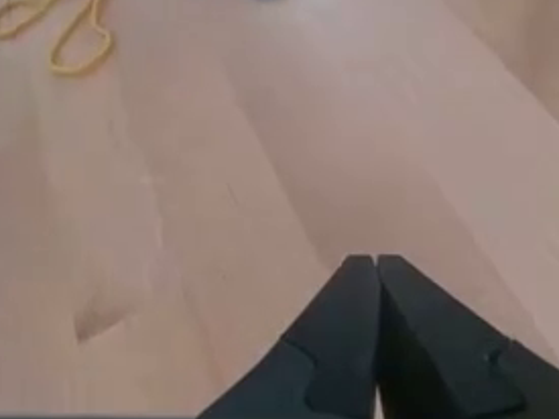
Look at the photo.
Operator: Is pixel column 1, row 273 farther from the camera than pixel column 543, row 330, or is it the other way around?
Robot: Pixel column 1, row 273.
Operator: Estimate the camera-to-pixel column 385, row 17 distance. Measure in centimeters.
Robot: 27.9 centimetres.
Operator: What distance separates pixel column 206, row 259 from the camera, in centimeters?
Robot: 24.8 centimetres.
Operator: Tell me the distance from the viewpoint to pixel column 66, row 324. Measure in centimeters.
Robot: 25.8 centimetres.
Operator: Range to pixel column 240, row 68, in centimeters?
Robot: 29.6 centimetres.
